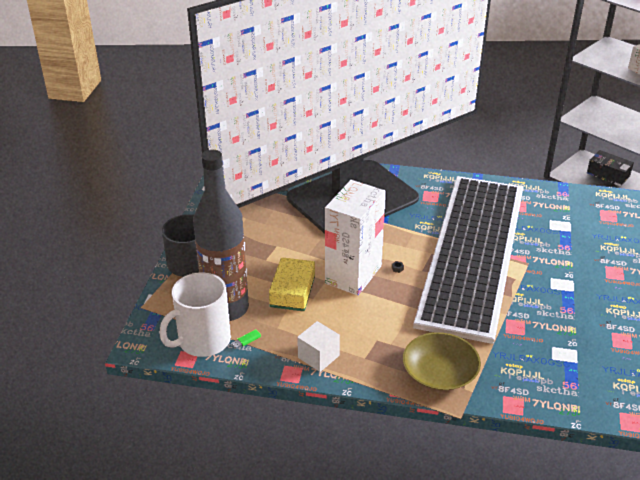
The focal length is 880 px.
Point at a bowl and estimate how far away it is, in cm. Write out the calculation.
Location: (441, 361)
Edges: (403, 361), (480, 361)
Apparent size = 480 − 403 = 77 px
Physical size ≈ 11.8 cm
Depth = focal length × physical size ÷ apparent size = 880 × 11.8 ÷ 77 = 134.9 cm
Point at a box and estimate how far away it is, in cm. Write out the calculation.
Location: (354, 236)
Edges: (350, 292), (356, 182)
Apparent size = √((356 − 350)² + (292 − 182)²) = 110 px
Physical size ≈ 18.7 cm
Depth = focal length × physical size ÷ apparent size = 880 × 18.7 ÷ 110 = 149.6 cm
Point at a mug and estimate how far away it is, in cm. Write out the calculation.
Location: (199, 323)
Edges: (195, 273), (195, 355)
Apparent size = 355 − 273 = 82 px
Physical size ≈ 12.8 cm
Depth = focal length × physical size ÷ apparent size = 880 × 12.8 ÷ 82 = 137.4 cm
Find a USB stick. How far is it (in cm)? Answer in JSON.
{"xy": [246, 339], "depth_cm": 139.4}
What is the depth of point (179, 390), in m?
2.243
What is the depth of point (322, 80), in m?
1.491
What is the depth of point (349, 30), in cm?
146.8
